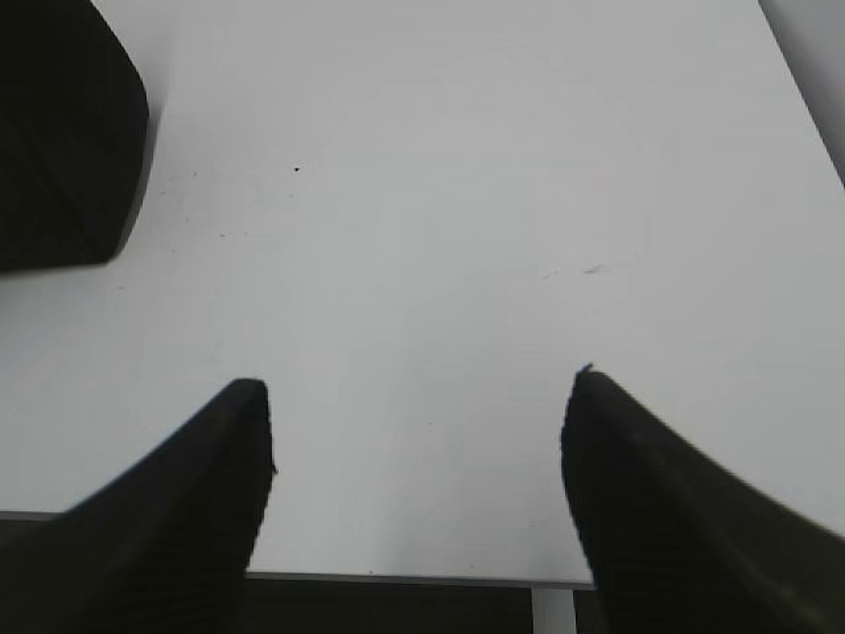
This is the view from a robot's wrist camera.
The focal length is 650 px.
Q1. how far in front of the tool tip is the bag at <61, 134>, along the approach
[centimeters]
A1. The fingertips would draw level with the bag at <61, 134> after a forward move of 28.1 cm.

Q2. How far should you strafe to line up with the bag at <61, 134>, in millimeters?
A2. Compared with the fingertips, the bag at <61, 134> sits off to the side by 198 mm to the left.

